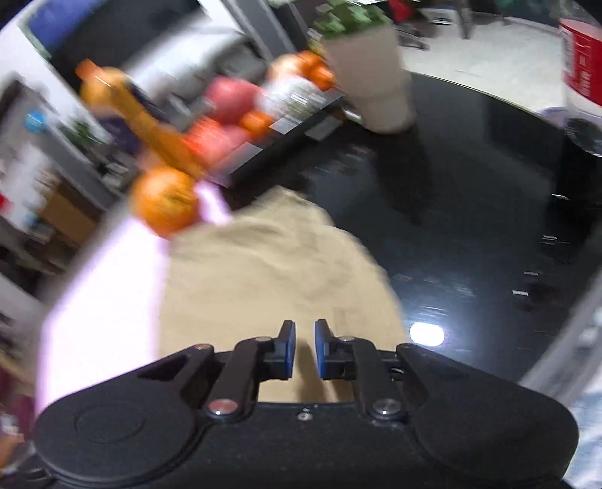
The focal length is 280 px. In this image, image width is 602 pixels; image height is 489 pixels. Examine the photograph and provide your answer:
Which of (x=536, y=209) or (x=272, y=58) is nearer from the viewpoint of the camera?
(x=536, y=209)

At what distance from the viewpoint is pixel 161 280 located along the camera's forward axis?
0.34 m

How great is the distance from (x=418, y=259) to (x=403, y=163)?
12.2 cm

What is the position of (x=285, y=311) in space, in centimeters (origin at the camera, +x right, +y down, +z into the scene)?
(-1.5, 3.5, 19.5)

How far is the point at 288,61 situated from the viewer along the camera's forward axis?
1.173ft

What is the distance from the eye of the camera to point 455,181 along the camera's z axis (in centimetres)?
23.2

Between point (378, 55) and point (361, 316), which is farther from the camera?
point (378, 55)

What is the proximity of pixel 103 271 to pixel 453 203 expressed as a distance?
0.61 m

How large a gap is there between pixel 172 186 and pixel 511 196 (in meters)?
0.38

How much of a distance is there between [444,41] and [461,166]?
1897 mm

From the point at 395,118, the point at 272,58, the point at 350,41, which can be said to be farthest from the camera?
the point at 272,58

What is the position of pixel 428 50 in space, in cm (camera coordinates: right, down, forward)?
(77.4, -133.6, 126.4)

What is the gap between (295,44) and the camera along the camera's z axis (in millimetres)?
1785

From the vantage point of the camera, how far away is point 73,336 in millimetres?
411

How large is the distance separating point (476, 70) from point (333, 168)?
1.35 m

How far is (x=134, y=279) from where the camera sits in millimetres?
382

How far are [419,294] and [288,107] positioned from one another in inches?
11.46

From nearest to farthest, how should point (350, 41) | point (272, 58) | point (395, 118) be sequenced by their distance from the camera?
point (350, 41)
point (395, 118)
point (272, 58)

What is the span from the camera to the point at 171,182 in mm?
320

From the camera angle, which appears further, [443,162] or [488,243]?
[443,162]

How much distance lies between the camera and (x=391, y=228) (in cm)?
23.5

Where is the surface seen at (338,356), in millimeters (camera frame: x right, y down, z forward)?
(11, 33, 94)

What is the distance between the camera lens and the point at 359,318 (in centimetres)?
18.1
